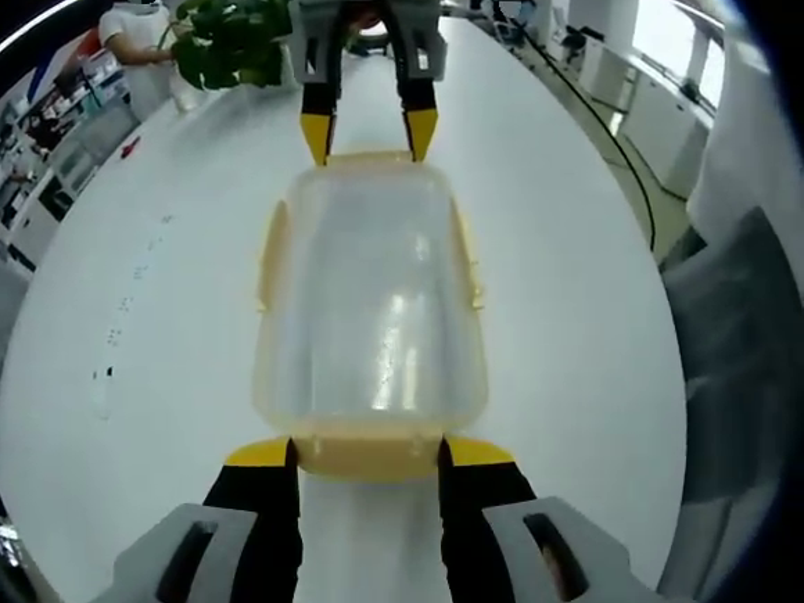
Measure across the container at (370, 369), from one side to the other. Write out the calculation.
True size ≈ 16.1 cm
Edges: (262, 316), (477, 316)
Apparent size = 477 - 262 = 215 px
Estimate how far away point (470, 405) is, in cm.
17.9
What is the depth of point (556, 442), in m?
0.158
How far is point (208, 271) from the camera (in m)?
0.260
